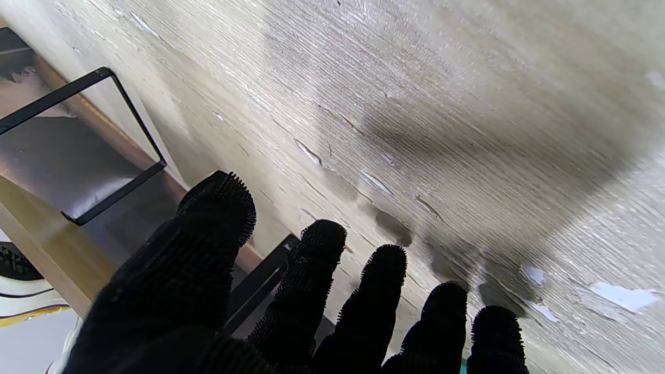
Distance, the point at <39, 193> to the point at <237, 72>? [inches] Format: JSON
Answer: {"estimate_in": 21.9}
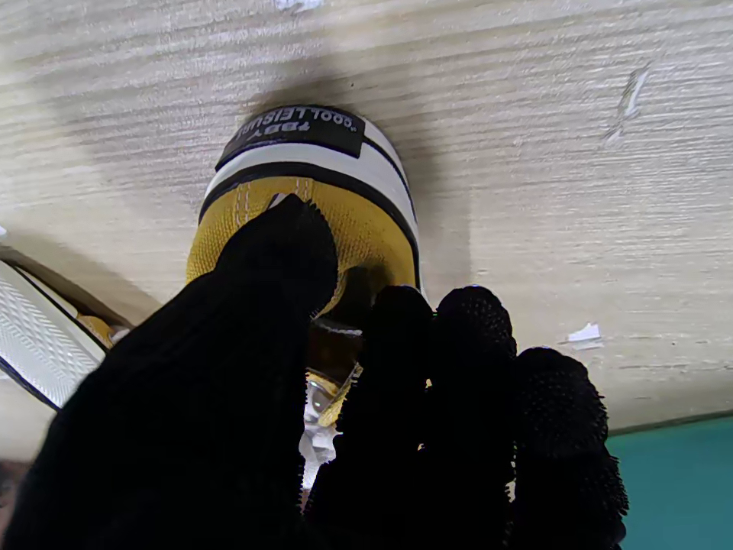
Distance, the point at <133, 130> to the point at <98, 347>? [inches] Format: JSON
Answer: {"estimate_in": 5.1}
